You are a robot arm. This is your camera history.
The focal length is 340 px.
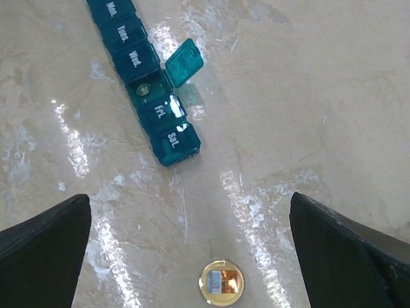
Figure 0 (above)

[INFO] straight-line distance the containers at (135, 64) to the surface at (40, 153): 12.3 centimeters
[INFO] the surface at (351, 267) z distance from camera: 9.2 centimeters
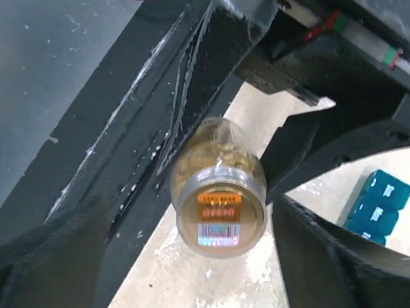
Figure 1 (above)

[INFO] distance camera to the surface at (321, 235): 9.5 centimeters
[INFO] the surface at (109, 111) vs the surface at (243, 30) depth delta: 25.1 centimeters
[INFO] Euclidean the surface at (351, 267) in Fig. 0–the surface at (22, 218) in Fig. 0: 29.7 centimeters
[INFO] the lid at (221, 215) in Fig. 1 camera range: 14.6 centimeters
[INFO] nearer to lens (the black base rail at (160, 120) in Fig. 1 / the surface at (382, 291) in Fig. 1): The surface at (382, 291) in Fig. 1
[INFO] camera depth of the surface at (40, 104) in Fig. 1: 37.3 centimeters
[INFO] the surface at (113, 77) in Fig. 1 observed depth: 37.9 centimeters
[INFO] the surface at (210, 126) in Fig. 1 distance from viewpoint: 20.2 centimeters
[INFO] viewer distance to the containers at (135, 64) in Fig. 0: 31.1 centimeters
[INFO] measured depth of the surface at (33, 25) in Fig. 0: 34.3 centimeters
